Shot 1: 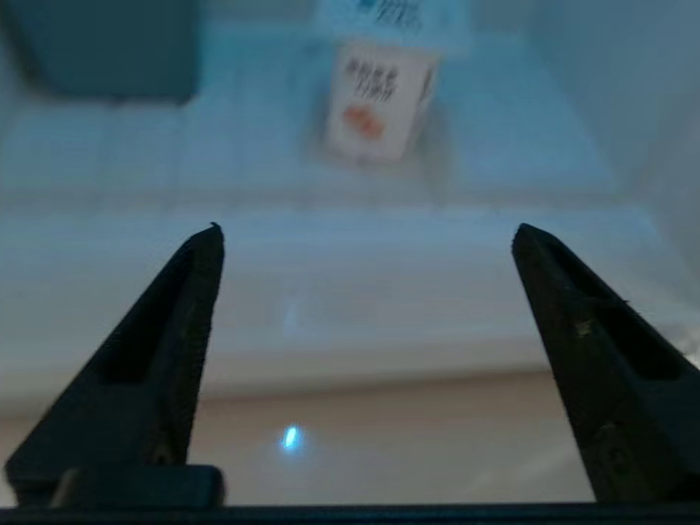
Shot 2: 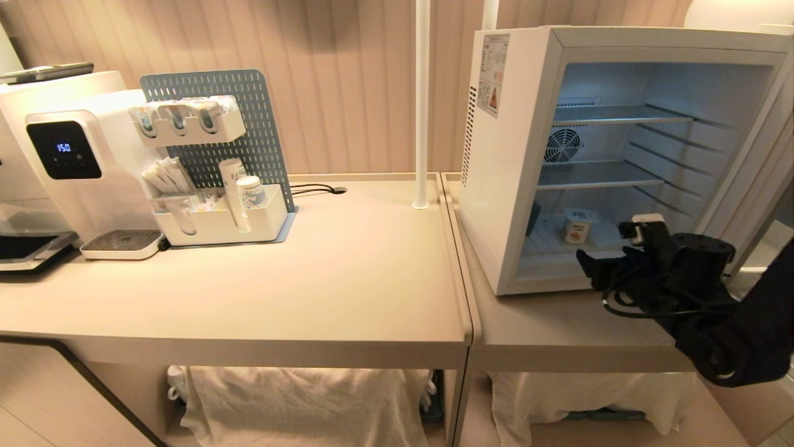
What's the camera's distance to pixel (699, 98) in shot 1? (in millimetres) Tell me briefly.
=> I'd say 196 mm.
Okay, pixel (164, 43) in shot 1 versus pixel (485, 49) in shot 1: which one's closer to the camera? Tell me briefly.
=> Pixel (164, 43) in shot 1 is closest.
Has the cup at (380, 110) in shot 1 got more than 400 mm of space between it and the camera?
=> No.
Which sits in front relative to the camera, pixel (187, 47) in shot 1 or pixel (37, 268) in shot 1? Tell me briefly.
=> Pixel (37, 268) in shot 1.
